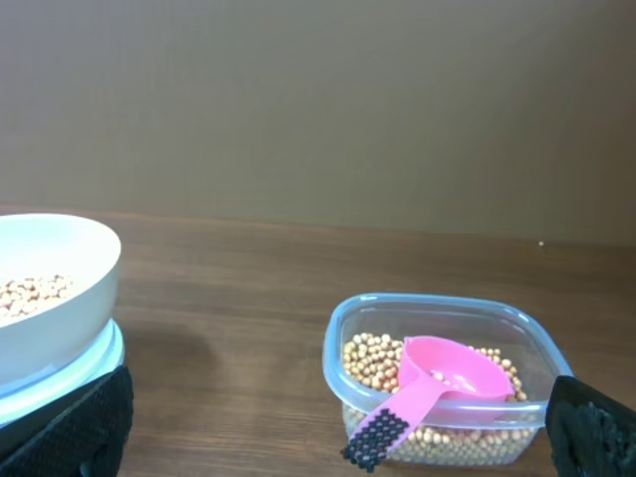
Q: fingers to the bowl at column 20, row 245 how far
A: 0.378 meters
Q: Quick check: fingertips to the pink plastic scoop at column 444, row 369, along the approach axis, how far?
A: 0.178 meters
Q: Should the end effector go left or right so it's aligned with the pink plastic scoop at column 444, row 369?
A: Right
